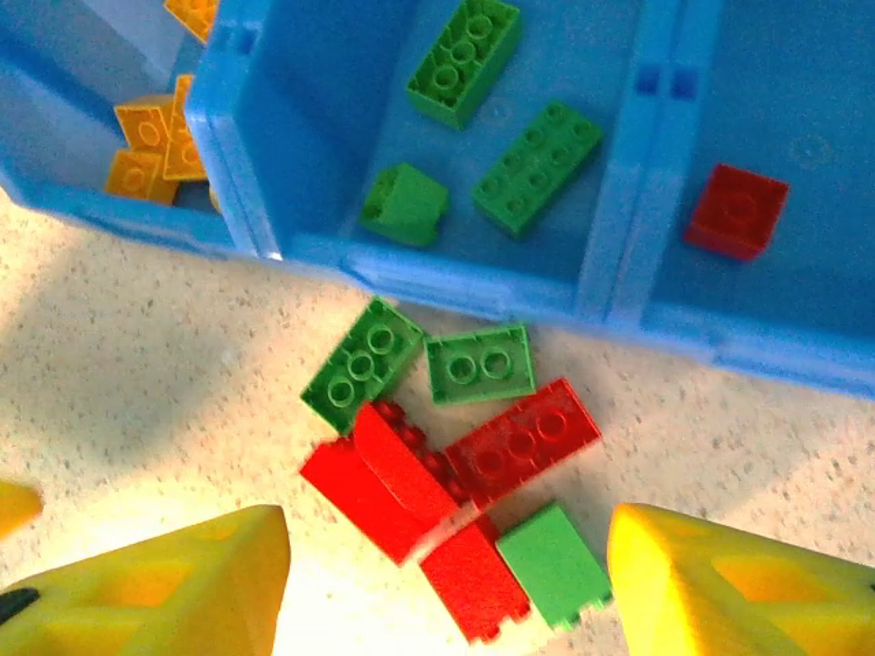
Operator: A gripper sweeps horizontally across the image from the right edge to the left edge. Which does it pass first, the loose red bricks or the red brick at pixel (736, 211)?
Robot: the red brick
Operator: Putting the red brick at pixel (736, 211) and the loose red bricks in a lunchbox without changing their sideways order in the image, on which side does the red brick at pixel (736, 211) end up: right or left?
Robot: right
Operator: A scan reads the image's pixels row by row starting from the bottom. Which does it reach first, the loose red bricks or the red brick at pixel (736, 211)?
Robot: the loose red bricks
